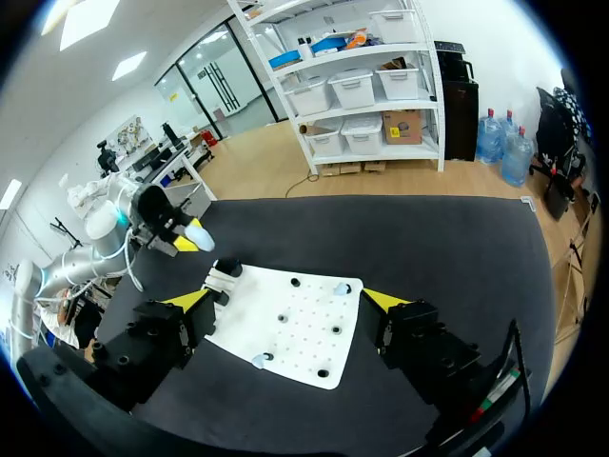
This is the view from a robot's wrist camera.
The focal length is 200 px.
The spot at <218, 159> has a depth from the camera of 3.32 m.
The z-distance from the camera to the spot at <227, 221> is 0.50 m.
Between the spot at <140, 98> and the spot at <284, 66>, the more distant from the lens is the spot at <140, 98>.
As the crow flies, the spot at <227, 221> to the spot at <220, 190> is 2.10 m.
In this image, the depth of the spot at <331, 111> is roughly 1.27 m.
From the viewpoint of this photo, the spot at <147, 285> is 0.46 m away.
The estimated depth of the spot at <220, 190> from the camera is 2.43 m.
